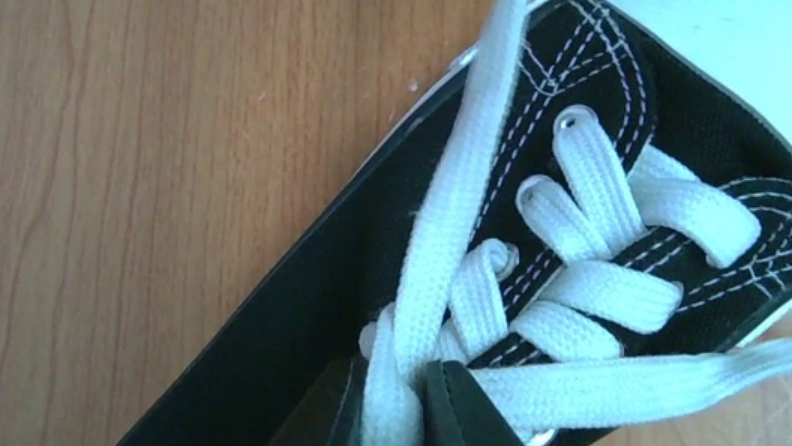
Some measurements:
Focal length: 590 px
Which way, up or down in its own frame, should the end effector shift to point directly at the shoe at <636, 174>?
up
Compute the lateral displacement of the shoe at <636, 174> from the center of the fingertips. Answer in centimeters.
right 4.7
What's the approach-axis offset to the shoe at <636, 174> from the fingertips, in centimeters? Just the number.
3.3
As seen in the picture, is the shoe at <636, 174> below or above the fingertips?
above
